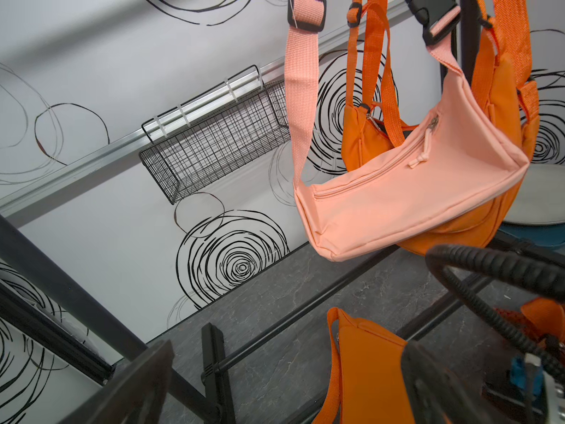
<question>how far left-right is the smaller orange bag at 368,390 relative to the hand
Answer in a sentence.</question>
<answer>To line the gripper up with the smaller orange bag at 368,390, it needs to move 10.5 cm right.</answer>
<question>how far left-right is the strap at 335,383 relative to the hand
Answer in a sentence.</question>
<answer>To line the gripper up with the strap at 335,383, it needs to move 6.7 cm right.</answer>
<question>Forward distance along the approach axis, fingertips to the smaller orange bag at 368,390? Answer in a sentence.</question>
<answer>The approach depth from the fingertips to the smaller orange bag at 368,390 is about 11.4 cm.</answer>
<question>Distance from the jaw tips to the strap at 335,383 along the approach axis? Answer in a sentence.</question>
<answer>Along the gripper's pointing direction, the strap at 335,383 lies ahead of the fingertips by 13.1 cm.</answer>
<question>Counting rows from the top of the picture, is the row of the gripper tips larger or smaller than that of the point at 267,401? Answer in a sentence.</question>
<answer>The row number is smaller for the gripper tips.</answer>
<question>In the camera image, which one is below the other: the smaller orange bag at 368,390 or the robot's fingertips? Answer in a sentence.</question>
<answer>In the camera image, the smaller orange bag at 368,390 is below the robot's fingertips.</answer>
